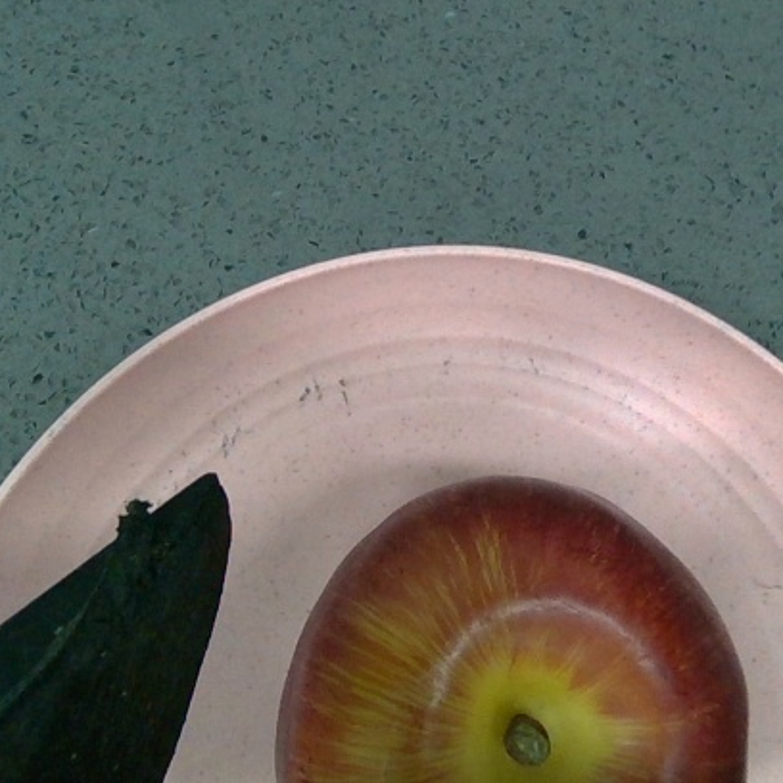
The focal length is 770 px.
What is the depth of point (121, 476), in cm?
17.1
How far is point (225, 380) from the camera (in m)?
0.180
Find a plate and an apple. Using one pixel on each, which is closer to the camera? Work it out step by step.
Plate: at (350, 384), depth ≈ 18.9 cm
Apple: at (507, 653), depth ≈ 10.7 cm
Comparison: 10.7 < 18.9
Closer to the camera: apple
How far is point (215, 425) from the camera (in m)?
0.180
